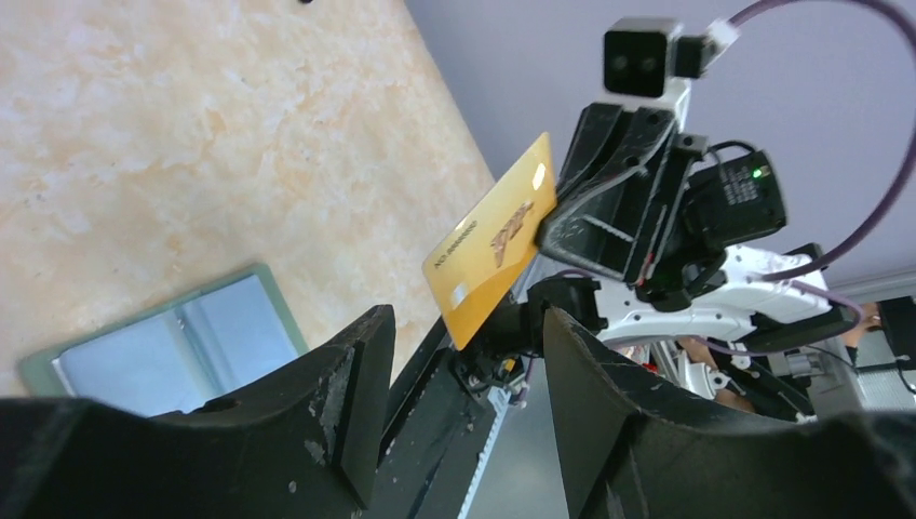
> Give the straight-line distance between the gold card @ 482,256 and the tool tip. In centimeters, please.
4.2 centimeters.
